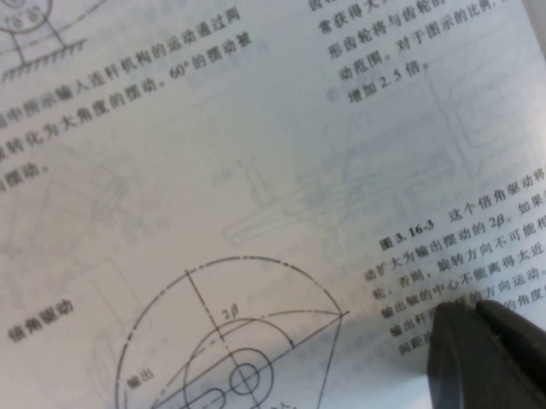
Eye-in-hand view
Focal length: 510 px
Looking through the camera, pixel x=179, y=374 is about 0.100 m away.
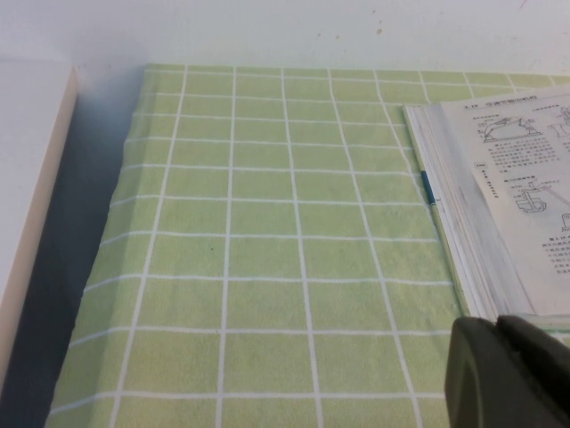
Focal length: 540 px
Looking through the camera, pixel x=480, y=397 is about 0.083 m away.
